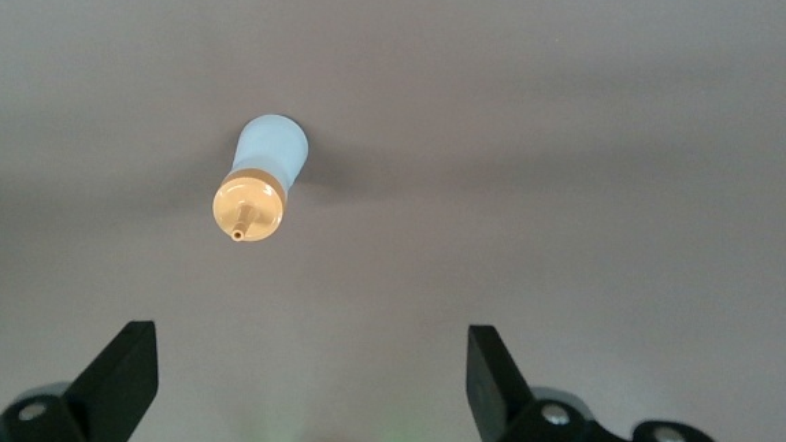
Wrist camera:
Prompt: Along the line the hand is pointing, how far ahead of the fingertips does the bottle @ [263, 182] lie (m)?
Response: About 0.230 meters

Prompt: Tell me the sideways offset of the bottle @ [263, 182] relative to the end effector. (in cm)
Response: 5.1 centimeters to the left

